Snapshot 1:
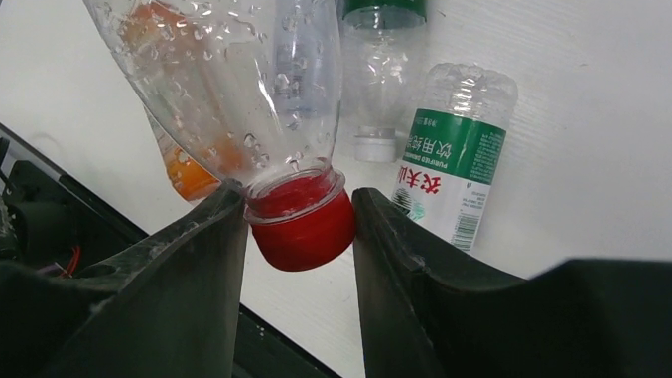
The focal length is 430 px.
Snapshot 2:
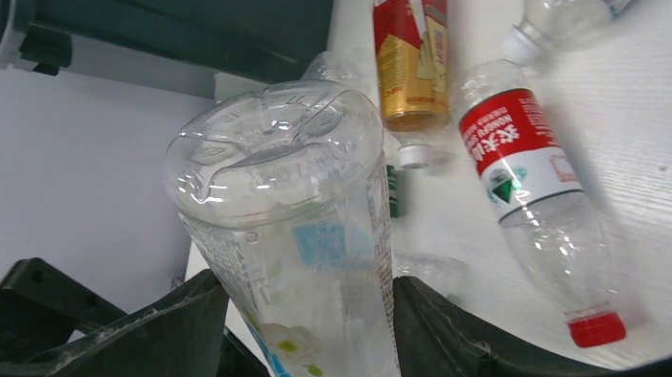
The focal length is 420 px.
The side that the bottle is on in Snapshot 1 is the right.
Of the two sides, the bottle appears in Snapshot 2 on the right.
